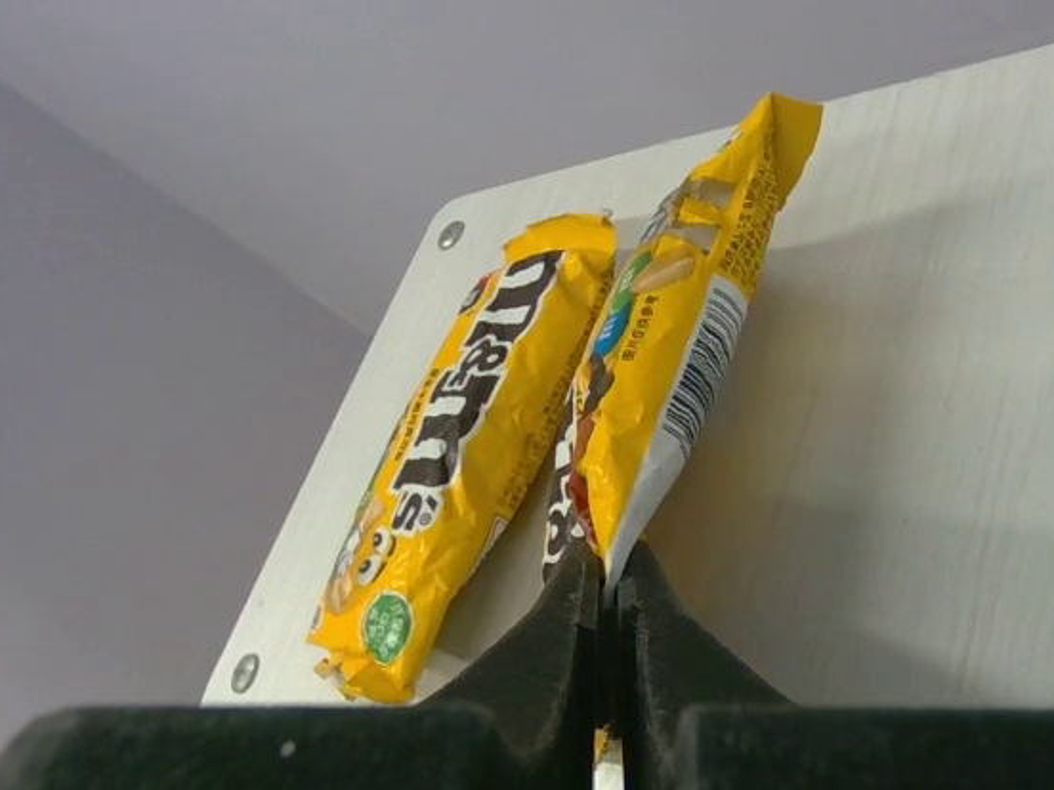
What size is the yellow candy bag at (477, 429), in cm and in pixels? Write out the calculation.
Real size ≈ 12.5 cm
Opposite edges: (340, 683), (594, 215)
Size in the image = √((594 − 340)² + (683 − 215)²) = 532 px
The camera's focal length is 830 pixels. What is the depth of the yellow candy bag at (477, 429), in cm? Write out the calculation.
Distance from the camera = focal length × real size ÷ size in the image = 830 × 12.5 ÷ 532 = 19.5 cm
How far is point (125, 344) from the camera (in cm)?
67.9
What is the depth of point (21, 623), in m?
0.649
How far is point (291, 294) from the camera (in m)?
0.773
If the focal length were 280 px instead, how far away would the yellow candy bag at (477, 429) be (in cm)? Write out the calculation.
Distance from the camera = focal length × real size ÷ size in the image = 280 × 12.5 ÷ 532 = 6.6 cm
